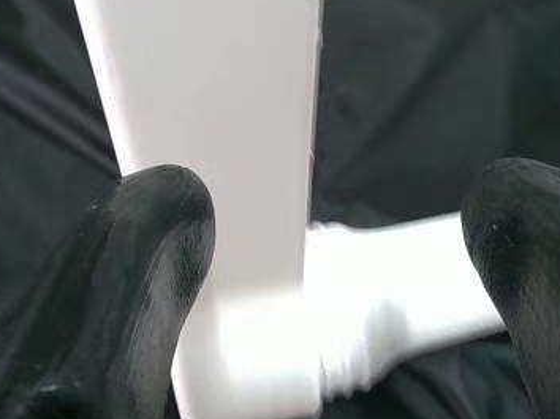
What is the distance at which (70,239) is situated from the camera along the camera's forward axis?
0.242 ft

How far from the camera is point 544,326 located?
78mm

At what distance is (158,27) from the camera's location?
4.11 inches

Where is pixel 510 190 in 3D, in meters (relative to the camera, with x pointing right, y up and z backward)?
(0.031, 0.003, -0.087)

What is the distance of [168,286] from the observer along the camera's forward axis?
78 millimetres

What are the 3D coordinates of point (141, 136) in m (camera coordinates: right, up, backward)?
(-0.025, 0.013, -0.117)

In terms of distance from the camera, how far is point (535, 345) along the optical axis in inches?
3.21

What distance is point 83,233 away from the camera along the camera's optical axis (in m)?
0.07

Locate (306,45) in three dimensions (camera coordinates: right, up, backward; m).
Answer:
(0.005, 0.029, -0.111)

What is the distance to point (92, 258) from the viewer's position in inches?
2.71

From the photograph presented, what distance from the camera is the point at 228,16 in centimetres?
10.5

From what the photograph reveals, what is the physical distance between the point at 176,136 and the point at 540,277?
0.07 metres

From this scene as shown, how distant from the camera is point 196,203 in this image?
0.303ft
